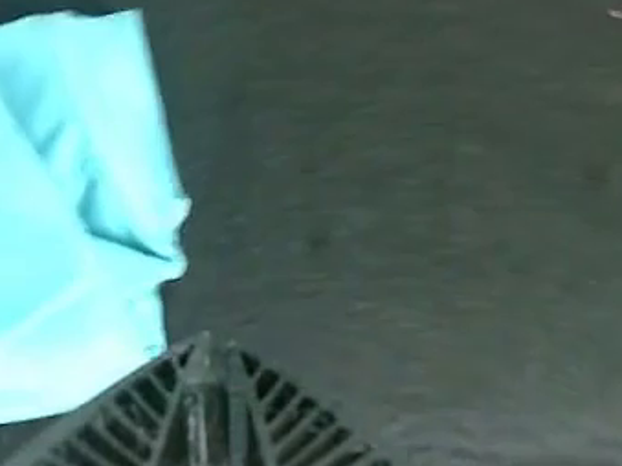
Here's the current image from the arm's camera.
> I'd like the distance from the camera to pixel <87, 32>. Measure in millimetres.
about 245 millimeters
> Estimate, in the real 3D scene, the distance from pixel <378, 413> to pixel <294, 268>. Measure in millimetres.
about 53 millimeters
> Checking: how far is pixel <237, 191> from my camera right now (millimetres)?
about 257 millimeters
